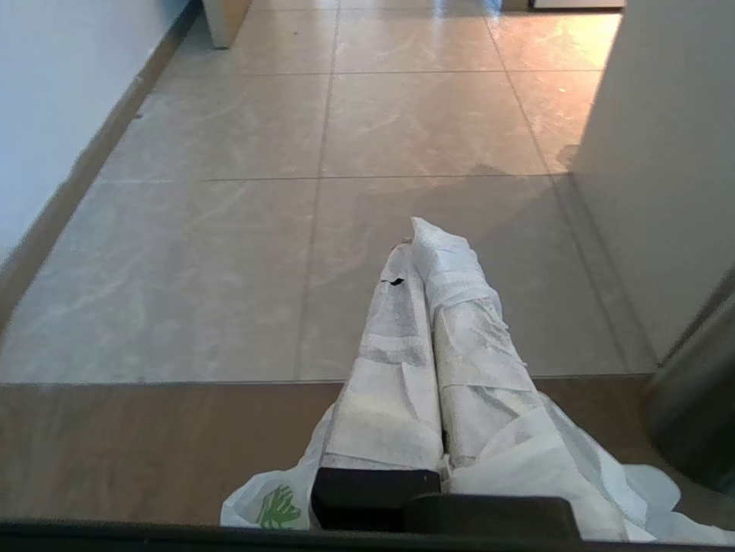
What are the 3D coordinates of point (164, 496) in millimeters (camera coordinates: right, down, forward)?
(-316, 344, 772)

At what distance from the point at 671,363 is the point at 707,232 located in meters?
0.213

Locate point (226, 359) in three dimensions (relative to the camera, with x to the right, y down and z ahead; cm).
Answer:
(-26.6, 15.7, 94.0)

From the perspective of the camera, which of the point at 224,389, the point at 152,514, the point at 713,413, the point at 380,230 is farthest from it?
the point at 380,230

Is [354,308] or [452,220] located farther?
[452,220]

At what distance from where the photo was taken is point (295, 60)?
181.9cm

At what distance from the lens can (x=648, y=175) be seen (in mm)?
929

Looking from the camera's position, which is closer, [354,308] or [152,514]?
[152,514]

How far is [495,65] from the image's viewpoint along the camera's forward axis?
5.774 ft

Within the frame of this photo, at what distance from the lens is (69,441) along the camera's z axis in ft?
2.733

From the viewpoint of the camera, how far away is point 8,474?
0.799 metres

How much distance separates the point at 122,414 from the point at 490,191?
37.76 inches

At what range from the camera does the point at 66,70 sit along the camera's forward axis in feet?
4.095

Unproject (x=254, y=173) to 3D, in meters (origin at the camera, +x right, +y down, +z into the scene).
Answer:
(-0.302, -0.274, 1.339)

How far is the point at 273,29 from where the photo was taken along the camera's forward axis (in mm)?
2022

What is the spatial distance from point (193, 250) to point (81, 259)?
0.823 ft

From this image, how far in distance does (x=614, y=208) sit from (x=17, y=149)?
1.296 m

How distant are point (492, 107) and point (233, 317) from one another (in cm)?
105.9

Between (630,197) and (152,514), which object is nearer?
(152,514)

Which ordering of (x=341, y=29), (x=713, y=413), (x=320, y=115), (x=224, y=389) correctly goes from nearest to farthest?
(x=713, y=413), (x=224, y=389), (x=320, y=115), (x=341, y=29)

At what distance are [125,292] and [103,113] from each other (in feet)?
2.137

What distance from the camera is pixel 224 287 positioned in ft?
3.490

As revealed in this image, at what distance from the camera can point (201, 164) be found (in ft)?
4.521
